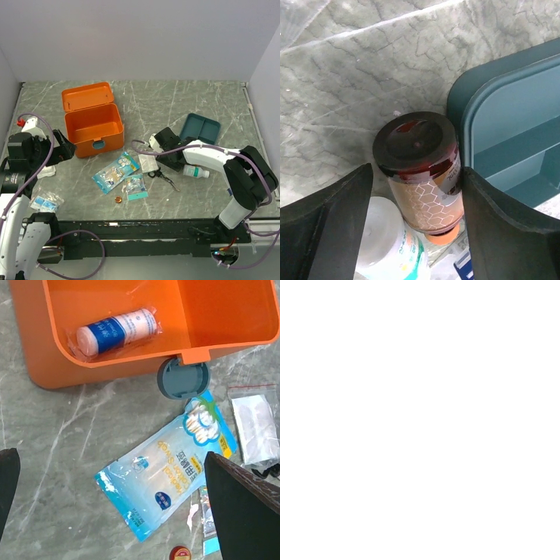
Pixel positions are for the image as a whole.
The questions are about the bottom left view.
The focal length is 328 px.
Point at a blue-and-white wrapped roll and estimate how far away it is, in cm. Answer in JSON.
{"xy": [117, 328], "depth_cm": 32.6}
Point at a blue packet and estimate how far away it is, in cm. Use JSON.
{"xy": [167, 467], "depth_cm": 36.7}
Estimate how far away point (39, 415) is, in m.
0.322
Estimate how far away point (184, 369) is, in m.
0.269
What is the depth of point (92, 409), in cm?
34.7
